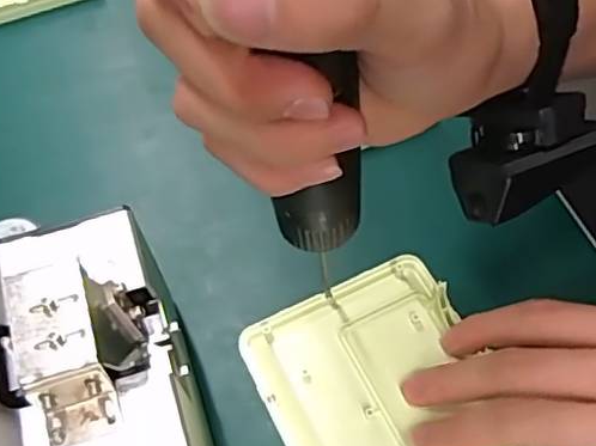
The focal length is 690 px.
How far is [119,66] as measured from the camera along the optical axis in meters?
0.45

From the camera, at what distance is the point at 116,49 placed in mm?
457

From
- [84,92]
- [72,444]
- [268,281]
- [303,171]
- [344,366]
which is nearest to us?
[303,171]

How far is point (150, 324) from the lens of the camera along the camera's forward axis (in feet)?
0.88

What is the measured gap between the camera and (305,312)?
12.96 inches

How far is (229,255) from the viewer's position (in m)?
0.36

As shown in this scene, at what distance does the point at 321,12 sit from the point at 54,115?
0.32m

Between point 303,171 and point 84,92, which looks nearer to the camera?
point 303,171

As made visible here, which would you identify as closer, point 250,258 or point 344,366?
point 344,366

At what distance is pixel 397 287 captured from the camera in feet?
1.08

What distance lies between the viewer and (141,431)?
235mm

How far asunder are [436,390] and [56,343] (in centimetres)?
14.9

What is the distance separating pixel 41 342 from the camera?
0.754 ft

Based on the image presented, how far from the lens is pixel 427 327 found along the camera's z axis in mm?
313

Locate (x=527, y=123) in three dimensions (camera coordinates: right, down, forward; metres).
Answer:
(0.088, -0.037, 0.263)

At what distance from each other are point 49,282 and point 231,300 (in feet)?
0.39

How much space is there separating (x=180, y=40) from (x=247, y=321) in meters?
0.19

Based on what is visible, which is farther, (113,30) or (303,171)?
(113,30)

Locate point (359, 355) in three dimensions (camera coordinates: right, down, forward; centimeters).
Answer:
(2.8, 6.1, 30.8)

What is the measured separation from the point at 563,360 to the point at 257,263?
0.17 metres

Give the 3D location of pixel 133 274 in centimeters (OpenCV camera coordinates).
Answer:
(-6.3, 2.1, 26.9)

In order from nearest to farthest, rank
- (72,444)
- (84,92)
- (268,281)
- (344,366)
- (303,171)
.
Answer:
(303,171), (72,444), (344,366), (268,281), (84,92)

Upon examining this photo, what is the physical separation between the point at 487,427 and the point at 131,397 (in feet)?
0.43
